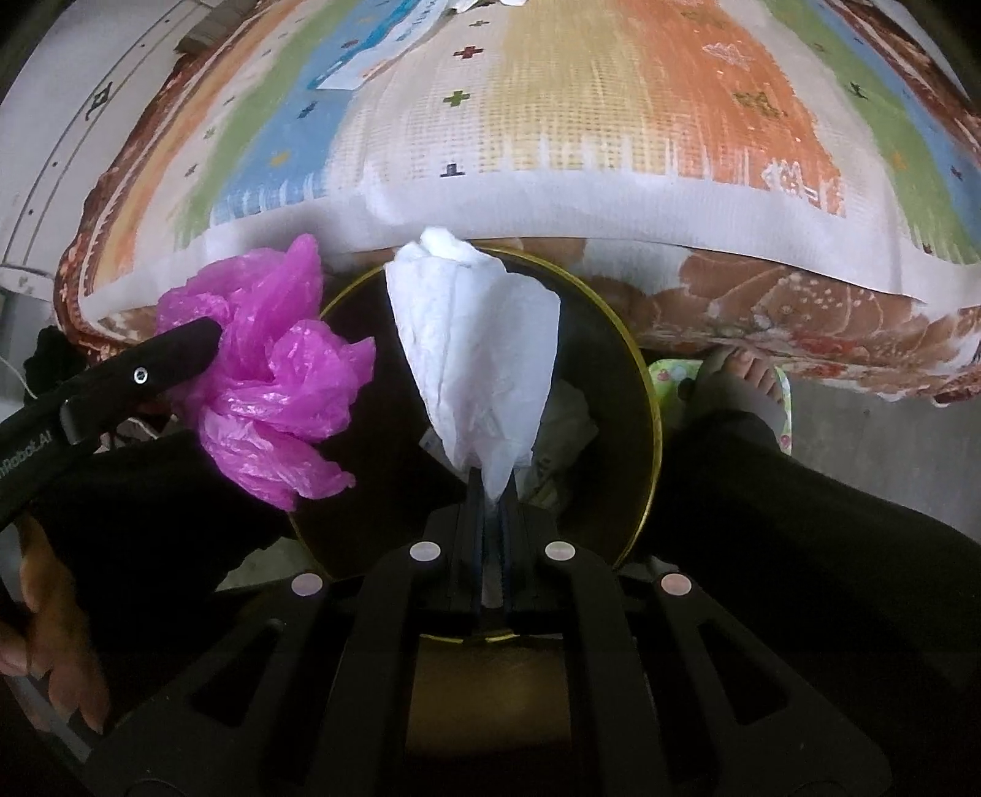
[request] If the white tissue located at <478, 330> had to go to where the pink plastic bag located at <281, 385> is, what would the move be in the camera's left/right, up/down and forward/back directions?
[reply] left: 6.2 centimeters, down: 2.0 centimeters, back: 2.6 centimeters
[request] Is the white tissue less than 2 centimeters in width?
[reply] nope
